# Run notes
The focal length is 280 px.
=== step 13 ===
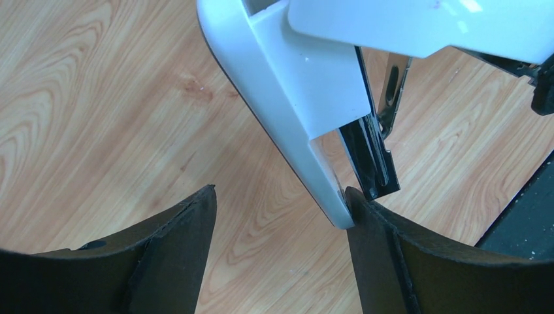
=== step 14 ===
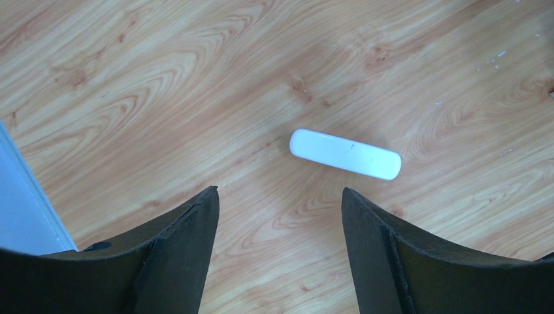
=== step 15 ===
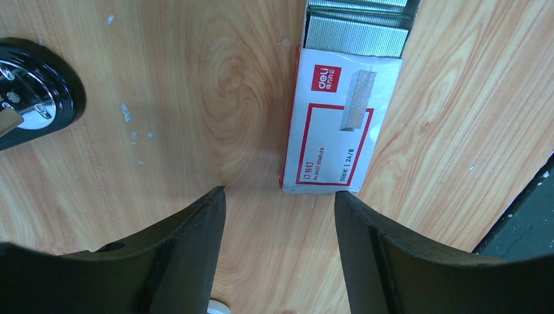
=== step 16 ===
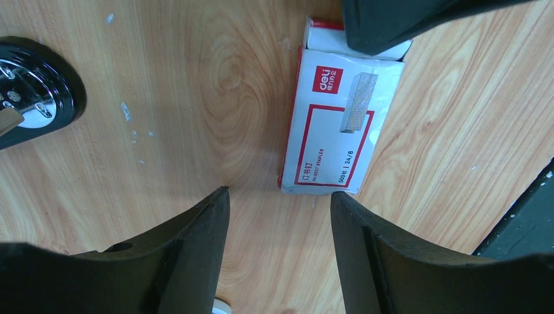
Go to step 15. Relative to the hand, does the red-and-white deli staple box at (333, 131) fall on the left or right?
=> From what I can see, right.
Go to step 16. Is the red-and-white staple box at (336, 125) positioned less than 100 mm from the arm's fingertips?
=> Yes
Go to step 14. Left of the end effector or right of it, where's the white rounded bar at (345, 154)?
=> The answer is right.
